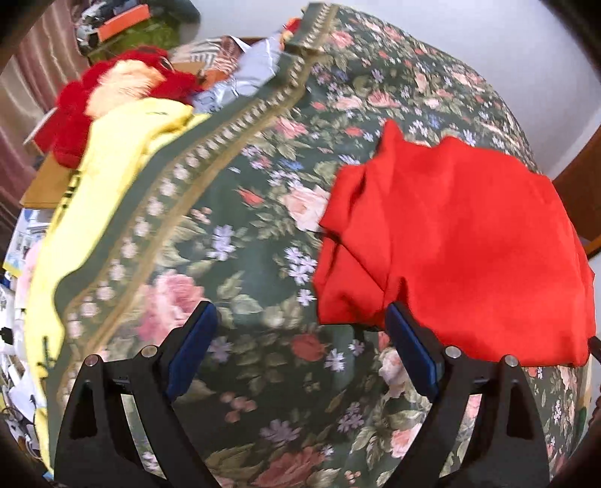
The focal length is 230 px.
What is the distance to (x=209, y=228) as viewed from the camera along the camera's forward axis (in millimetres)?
161

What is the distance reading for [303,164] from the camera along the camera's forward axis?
24.6cm

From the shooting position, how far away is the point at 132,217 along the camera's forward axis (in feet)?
0.455

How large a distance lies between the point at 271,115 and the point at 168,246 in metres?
0.242

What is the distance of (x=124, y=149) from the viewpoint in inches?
6.33

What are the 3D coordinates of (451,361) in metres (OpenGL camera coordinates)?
(0.055, -0.043, -0.063)

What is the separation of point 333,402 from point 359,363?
0.108 ft

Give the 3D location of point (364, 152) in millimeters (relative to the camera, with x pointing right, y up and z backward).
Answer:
(81, 115, -274)

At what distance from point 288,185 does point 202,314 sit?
147mm

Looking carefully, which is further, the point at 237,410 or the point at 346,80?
the point at 346,80

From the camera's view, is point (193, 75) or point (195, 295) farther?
point (193, 75)

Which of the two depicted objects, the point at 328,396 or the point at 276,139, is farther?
the point at 276,139

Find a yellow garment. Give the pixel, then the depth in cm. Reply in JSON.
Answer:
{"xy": [113, 158], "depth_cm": 15.9}

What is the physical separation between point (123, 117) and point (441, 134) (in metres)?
0.451

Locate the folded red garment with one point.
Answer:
(458, 248)

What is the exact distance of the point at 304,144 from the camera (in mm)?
278

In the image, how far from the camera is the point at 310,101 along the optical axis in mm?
344

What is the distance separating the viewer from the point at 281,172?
228 mm

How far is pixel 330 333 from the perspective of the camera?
144 millimetres

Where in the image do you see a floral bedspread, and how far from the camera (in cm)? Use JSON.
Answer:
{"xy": [263, 233], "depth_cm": 16.7}
